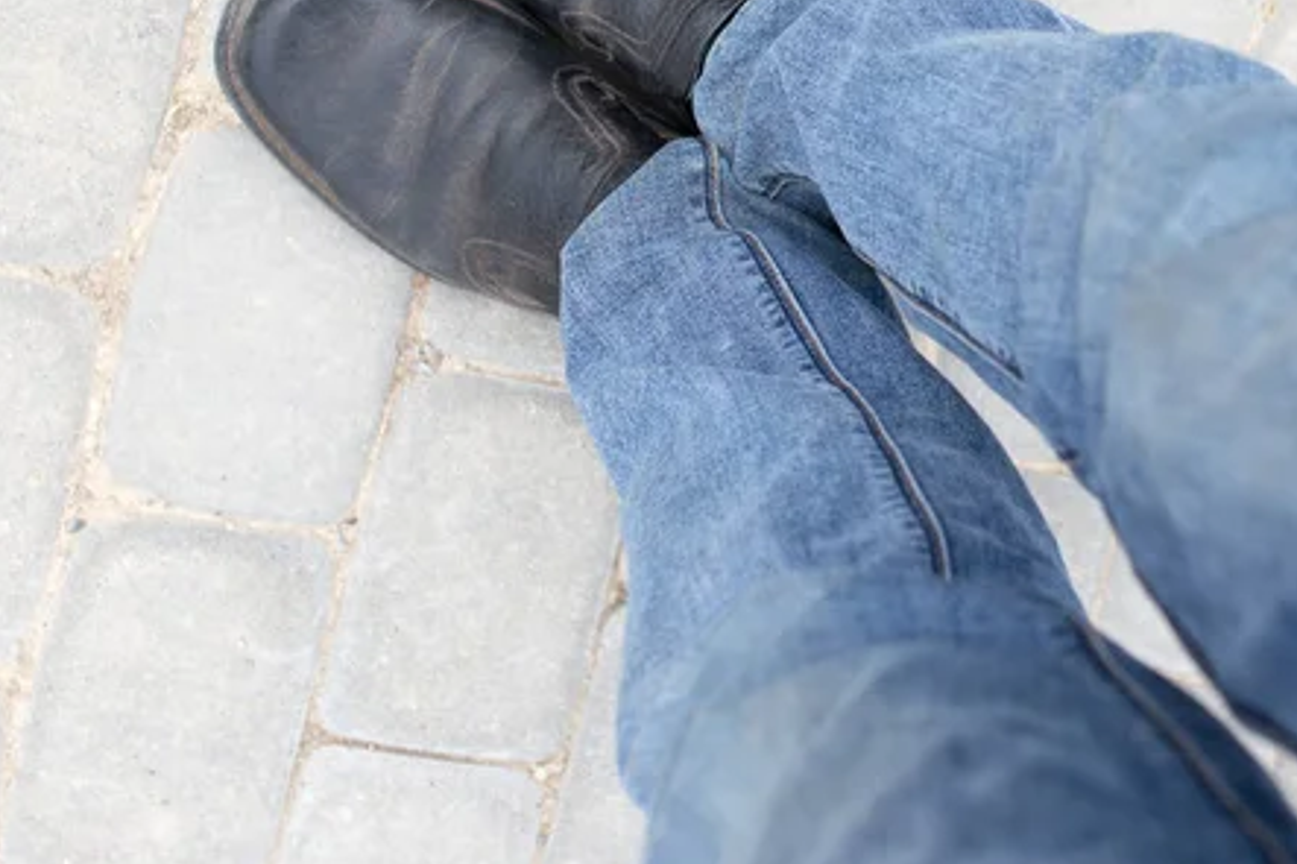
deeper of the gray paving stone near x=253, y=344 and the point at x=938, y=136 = the gray paving stone near x=253, y=344
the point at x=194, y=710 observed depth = 994 millimeters
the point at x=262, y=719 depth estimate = 998 millimeters
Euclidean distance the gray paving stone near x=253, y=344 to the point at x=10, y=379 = 102 millimeters
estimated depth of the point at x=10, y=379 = 983 millimeters
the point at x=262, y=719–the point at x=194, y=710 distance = 29 millimeters
